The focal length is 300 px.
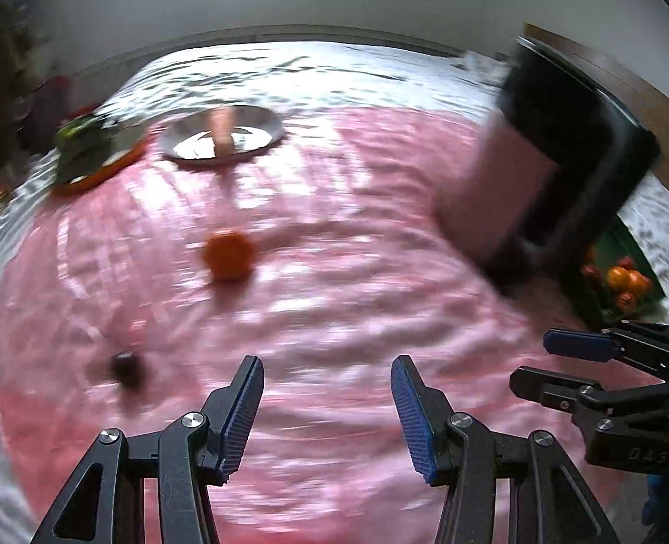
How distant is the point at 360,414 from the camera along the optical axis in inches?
6.47

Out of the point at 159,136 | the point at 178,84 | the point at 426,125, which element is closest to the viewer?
the point at 159,136

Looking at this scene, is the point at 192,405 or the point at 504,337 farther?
the point at 504,337

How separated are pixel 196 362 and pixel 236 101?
0.487 metres

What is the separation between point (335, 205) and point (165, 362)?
0.207 metres

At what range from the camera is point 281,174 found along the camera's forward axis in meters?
0.314

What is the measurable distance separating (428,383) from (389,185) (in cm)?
22.3

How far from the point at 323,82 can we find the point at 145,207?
1.664ft

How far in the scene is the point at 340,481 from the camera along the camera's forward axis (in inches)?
5.23

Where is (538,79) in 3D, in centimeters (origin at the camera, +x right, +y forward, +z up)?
(15.2, 14.5, 14.5)

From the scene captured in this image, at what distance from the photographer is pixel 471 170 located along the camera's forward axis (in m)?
0.260

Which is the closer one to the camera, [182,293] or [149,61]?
[182,293]

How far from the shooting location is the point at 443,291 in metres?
0.235

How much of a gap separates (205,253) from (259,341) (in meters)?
0.084

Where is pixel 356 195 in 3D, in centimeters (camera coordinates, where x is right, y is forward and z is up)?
(2.3, 30.1, 8.0)

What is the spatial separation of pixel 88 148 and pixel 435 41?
2.123m

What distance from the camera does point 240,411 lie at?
0.269ft

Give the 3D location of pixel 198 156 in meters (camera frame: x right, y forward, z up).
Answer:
(-0.179, 0.344, 0.157)

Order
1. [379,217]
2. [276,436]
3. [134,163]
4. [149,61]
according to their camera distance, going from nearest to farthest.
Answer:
[276,436]
[379,217]
[134,163]
[149,61]

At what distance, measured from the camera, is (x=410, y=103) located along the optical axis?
53.3cm

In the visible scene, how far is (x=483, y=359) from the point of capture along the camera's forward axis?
195mm

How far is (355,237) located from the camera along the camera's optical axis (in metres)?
0.263
